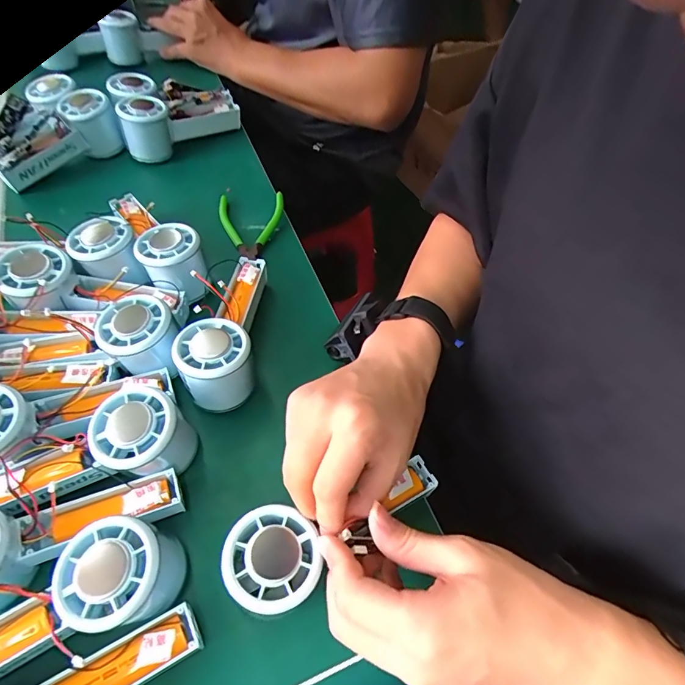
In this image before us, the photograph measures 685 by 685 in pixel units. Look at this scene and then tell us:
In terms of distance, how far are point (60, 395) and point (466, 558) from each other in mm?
306

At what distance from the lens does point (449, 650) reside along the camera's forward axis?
0.631 ft

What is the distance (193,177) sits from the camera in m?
0.537

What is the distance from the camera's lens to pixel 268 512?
26.7 cm

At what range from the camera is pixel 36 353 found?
1.154 ft

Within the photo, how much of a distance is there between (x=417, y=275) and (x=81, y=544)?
32.3cm

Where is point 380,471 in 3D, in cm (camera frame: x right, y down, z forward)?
(2.4, 8.0, 26.5)

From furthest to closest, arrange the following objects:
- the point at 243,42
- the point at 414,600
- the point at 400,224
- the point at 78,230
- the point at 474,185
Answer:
the point at 400,224 > the point at 243,42 > the point at 78,230 > the point at 474,185 > the point at 414,600

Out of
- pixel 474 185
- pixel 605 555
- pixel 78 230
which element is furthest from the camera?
pixel 78 230

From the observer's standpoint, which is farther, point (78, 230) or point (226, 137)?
point (226, 137)

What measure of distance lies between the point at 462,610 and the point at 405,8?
0.595 m

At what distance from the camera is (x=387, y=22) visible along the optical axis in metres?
0.500

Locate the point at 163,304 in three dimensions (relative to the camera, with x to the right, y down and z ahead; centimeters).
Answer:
(-14.5, -3.0, 34.8)

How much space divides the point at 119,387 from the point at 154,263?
11.1cm

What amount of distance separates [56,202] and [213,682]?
536 millimetres

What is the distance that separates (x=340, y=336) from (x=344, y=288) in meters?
0.797

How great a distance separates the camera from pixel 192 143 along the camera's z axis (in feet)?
1.860

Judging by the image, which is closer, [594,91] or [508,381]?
[594,91]

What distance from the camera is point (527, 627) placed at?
19.9 cm

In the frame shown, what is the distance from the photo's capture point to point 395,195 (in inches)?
42.89

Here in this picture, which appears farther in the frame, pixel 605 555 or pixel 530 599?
pixel 605 555

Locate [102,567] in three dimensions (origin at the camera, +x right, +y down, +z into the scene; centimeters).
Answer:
(-13.5, 12.7, 24.1)

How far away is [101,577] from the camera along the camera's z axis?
23.9 cm
